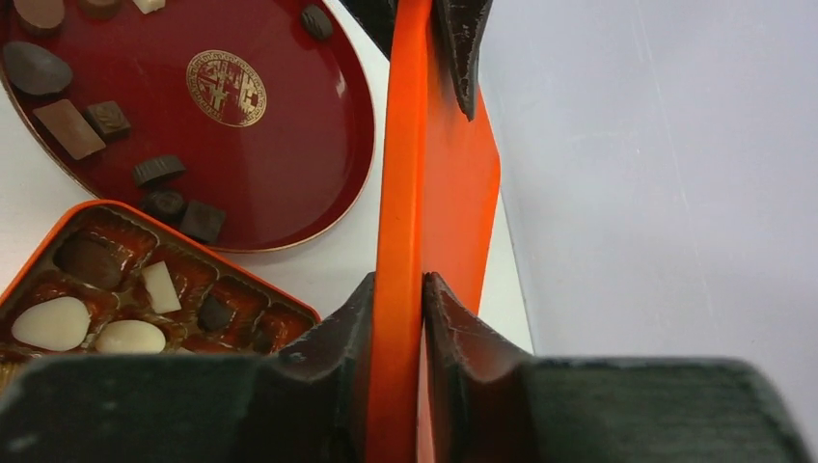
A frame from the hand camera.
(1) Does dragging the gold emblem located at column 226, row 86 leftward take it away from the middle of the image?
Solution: yes
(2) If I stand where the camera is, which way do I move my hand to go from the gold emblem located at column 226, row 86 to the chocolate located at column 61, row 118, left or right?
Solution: left
